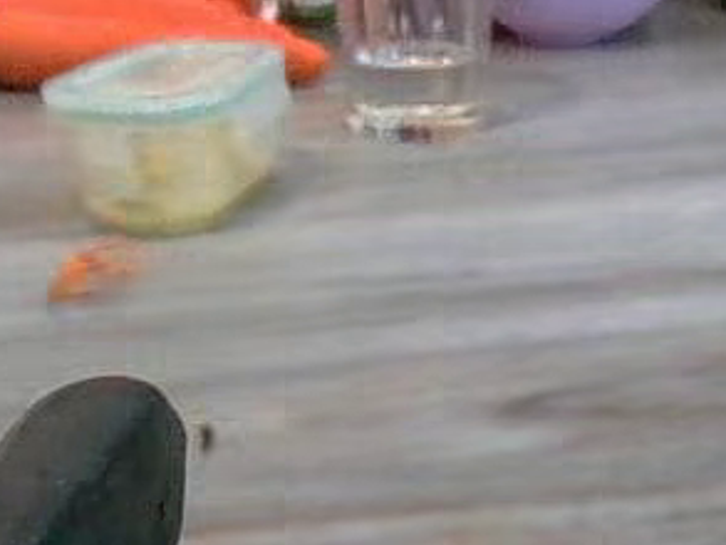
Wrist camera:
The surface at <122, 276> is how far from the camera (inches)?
12.4 inches.

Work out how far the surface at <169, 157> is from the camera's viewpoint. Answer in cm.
32.7 centimeters.

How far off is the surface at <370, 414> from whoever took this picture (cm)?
23.6 centimeters.

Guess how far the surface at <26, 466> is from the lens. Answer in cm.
7.9 centimeters.

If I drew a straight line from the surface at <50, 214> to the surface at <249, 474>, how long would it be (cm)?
18.1 centimeters.

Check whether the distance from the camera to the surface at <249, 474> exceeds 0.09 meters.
Yes.

